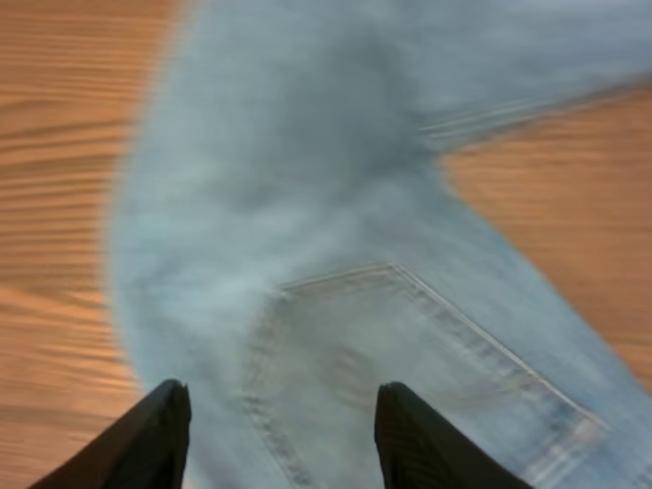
Seen from the wrist camera, the denim is offset from the fingertips by 2.0 centimeters to the right.
Moving straight along its axis, the tool tip reaches the level of the denim after 15.7 centimeters.
